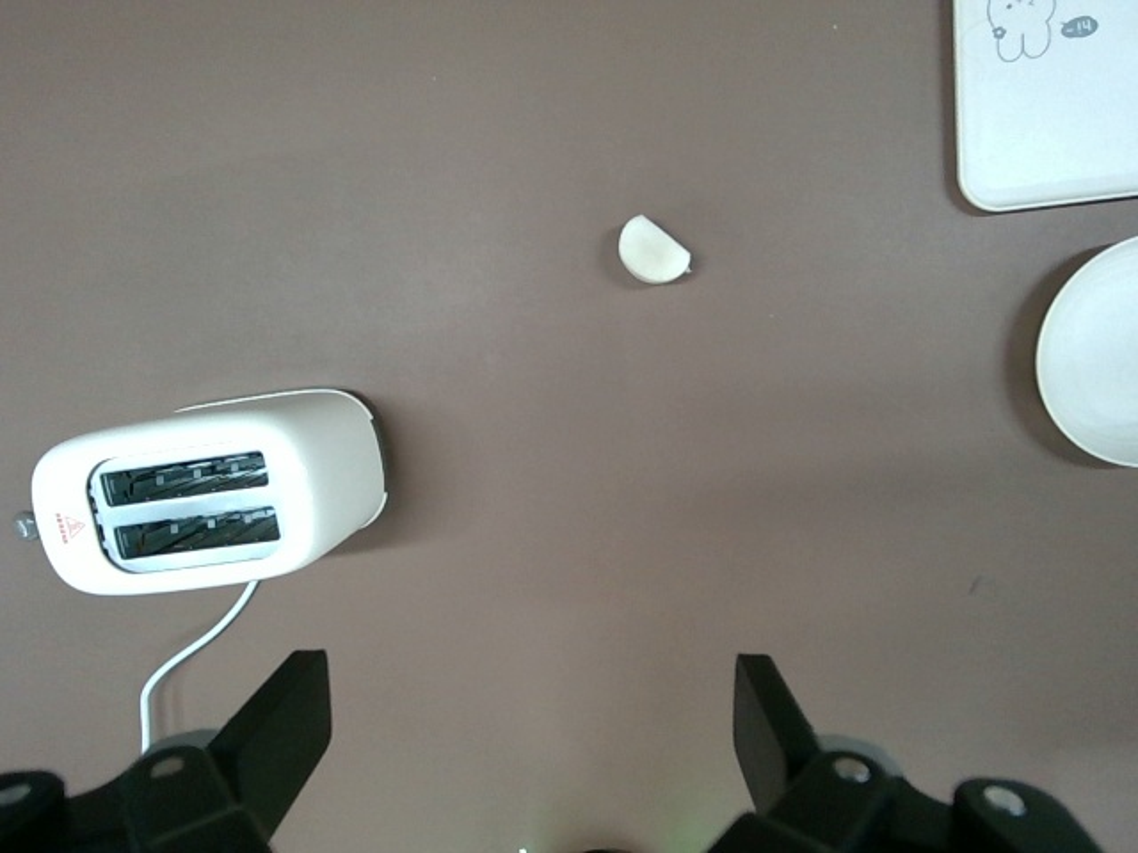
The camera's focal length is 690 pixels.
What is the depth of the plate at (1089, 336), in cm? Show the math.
Actual span ≈ 16.1 cm
Edges: (1087, 263), (1087, 450)
Span in the image = 450 - 263 = 187 px
Depth = focal length × actual span / span in the image = 690 × 16.1 / 187 = 59.4 cm
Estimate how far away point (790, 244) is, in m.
0.608
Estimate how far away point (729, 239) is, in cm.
61.1
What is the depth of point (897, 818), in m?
0.098
